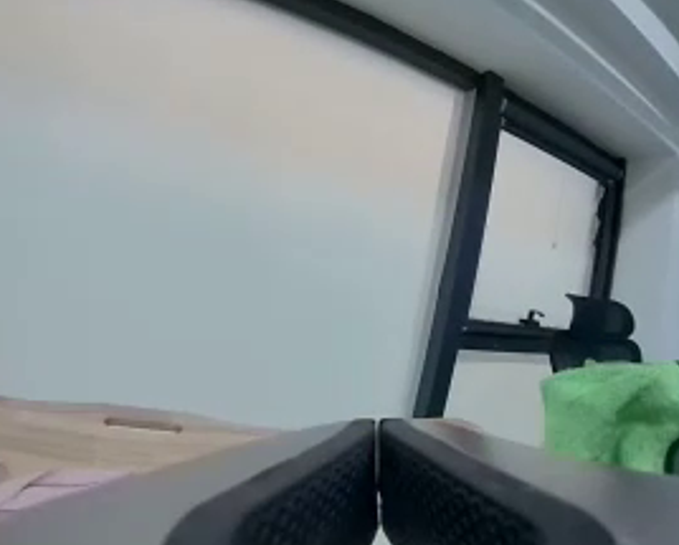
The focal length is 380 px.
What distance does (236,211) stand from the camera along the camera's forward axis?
96.2 cm

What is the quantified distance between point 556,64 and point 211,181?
104.9cm

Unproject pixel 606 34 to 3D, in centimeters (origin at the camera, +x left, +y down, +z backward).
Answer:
(-88.4, -78.5, -95.4)

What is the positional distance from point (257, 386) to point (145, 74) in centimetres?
86.3

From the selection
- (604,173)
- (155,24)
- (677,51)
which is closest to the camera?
(155,24)

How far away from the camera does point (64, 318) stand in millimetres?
842

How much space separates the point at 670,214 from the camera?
124.4 cm

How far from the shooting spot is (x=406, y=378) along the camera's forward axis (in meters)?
1.215

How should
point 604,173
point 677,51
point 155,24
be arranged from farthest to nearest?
point 604,173, point 677,51, point 155,24

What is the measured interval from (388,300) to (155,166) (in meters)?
0.745

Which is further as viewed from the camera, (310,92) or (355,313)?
(355,313)

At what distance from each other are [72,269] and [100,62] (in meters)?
0.510

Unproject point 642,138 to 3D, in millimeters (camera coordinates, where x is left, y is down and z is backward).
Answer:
(-1189, -513, -1187)

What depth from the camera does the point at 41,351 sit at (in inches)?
32.64

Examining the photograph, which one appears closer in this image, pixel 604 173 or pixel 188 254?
pixel 188 254

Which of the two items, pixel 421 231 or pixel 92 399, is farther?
pixel 421 231

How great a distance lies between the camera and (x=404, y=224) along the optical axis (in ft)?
3.749

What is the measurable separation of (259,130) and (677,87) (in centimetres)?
157.2

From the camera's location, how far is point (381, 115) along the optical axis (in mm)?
1070

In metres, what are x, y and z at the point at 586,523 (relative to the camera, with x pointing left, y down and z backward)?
(-0.044, 0.047, -0.056)

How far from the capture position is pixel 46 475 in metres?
0.368

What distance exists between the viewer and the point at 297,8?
2.975 feet

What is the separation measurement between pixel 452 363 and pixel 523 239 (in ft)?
1.713
